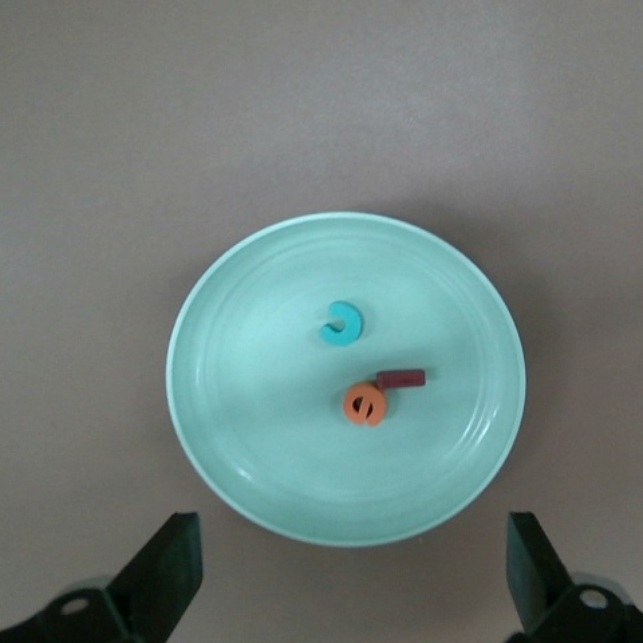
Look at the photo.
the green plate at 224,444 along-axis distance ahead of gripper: 13.5 centimeters
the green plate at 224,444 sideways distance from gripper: left by 8.5 centimeters
